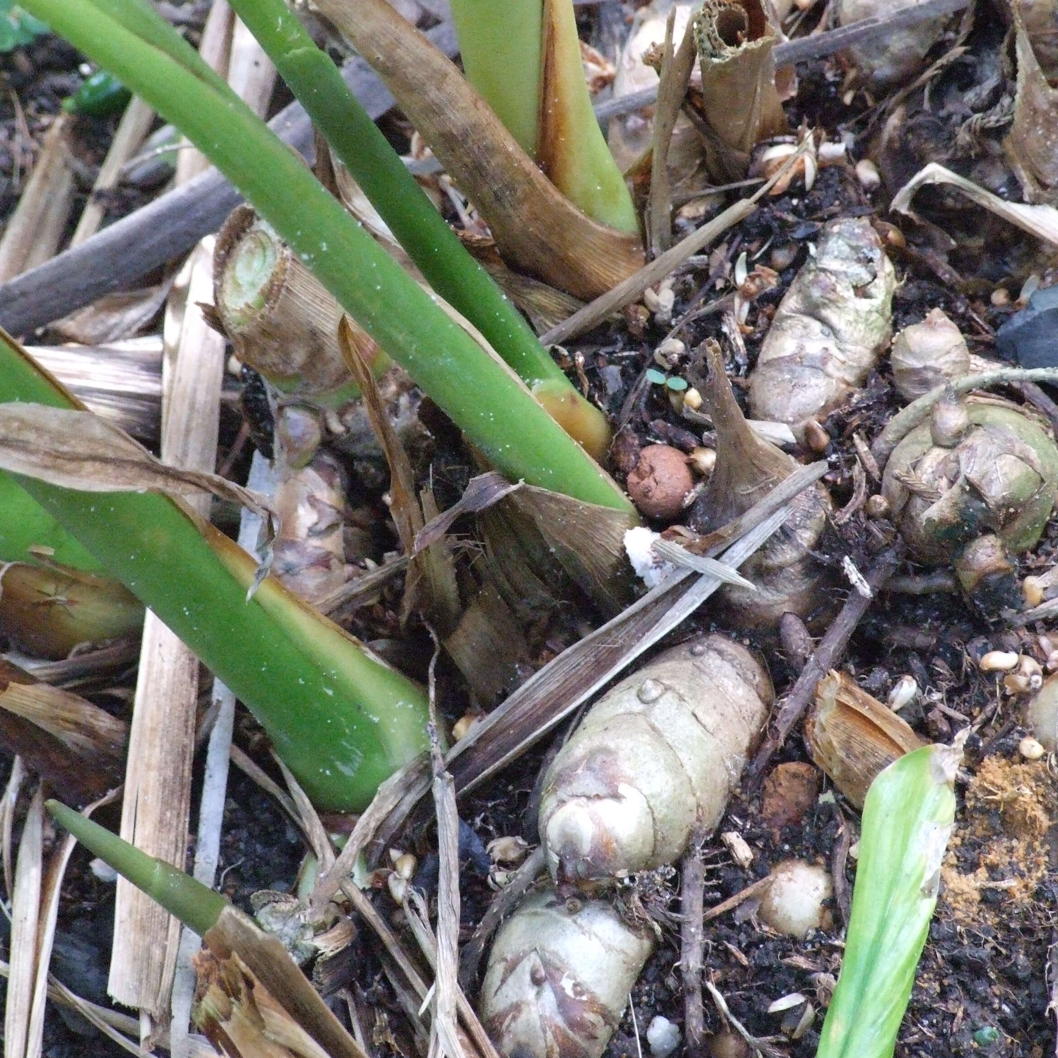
[INFO] d(the dried brown leaf sheath @ <435, 104>, the young green leaf @ <144, 871>): 17.1 centimetres
[INFO] lens-to-young green leaf @ <144, 871> distance: 34.0 centimetres
[INFO] range to the dried brown leaf sheath @ <435, 104>: 37.6 centimetres
[INFO] point <997, 696> range from camera: 40.2 centimetres
[INFO] lens-to-point <897, 538> distance: 40.6 centimetres
[INFO] camera depth of point <1036, 600>: 40.9 centimetres
[INFO] depth reading for point <790, 750>: 40.5 centimetres
